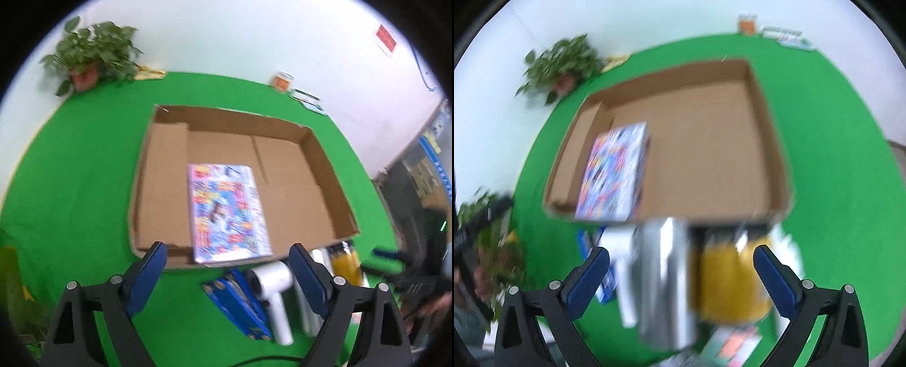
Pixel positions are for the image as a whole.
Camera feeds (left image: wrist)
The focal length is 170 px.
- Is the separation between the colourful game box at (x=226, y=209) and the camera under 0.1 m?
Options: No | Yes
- No
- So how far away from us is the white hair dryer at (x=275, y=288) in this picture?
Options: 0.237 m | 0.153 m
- 0.237 m
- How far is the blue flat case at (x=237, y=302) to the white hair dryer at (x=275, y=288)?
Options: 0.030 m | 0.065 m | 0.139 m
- 0.065 m
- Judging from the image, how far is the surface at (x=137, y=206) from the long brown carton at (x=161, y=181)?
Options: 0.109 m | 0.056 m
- 0.056 m
